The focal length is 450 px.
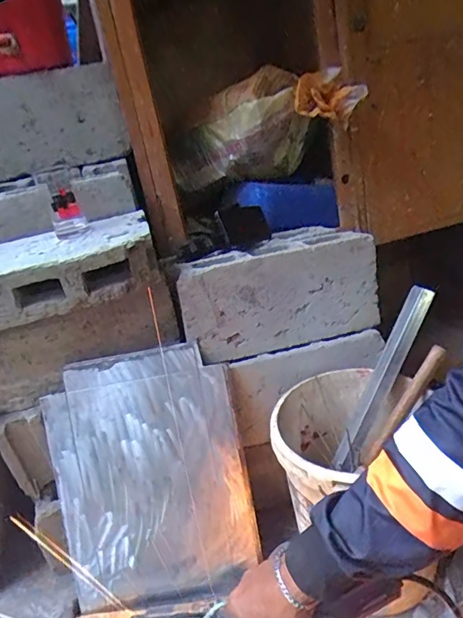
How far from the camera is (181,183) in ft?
3.464

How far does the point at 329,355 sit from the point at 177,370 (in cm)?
30.9

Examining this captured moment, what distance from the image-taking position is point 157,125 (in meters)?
0.989

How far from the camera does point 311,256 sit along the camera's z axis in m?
0.866

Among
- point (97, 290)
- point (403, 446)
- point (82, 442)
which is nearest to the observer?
point (403, 446)

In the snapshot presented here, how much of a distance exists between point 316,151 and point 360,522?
930mm

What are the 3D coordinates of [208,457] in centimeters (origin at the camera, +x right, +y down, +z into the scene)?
(-4.4, 28.8, 87.9)

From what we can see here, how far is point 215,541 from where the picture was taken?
0.871 metres

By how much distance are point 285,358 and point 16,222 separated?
0.589m

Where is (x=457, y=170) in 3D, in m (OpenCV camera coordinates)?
(0.577, -0.354, 1.160)

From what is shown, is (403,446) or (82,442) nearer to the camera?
(403,446)

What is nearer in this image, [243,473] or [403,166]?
[243,473]

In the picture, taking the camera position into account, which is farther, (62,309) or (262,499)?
(262,499)

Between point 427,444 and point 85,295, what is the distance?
1.911 ft

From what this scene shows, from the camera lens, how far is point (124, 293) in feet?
2.640

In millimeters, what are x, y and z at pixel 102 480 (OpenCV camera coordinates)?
(-246, 328, 867)

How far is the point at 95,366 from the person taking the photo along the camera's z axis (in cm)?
85.9

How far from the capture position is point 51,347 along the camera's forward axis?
2.784ft

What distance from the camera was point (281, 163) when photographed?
3.501ft

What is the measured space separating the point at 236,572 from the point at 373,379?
0.481 meters

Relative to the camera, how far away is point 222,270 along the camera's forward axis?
84.3 cm

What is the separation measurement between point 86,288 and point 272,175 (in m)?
0.538

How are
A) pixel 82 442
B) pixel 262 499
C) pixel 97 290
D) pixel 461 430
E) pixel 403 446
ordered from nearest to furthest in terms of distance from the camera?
pixel 461 430, pixel 403 446, pixel 97 290, pixel 82 442, pixel 262 499
